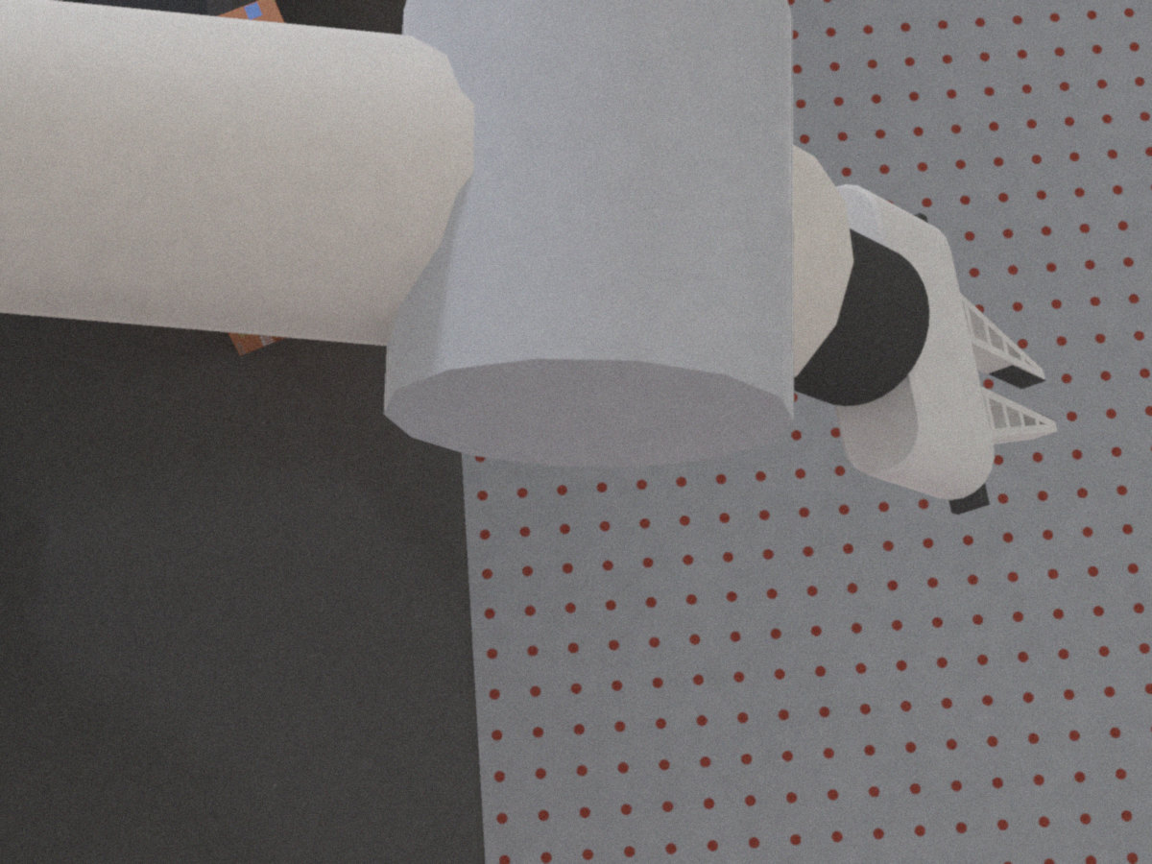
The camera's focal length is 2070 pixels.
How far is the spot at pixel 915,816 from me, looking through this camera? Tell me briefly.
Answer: Somewhere near 1.80 meters.
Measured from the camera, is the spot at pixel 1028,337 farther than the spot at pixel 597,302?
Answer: yes
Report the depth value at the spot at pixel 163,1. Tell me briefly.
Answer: It's 1.02 meters away.
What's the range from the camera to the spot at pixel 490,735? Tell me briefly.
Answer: Maybe 1.82 meters.
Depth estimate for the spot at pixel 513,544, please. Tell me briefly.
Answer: It's 1.86 meters away.
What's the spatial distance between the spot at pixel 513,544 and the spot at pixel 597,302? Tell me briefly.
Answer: That's roughly 1.36 meters.
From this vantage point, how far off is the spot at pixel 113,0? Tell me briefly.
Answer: I'd estimate 1.02 meters.
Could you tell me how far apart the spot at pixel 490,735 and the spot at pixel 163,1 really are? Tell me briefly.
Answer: Around 0.94 meters, point to point.
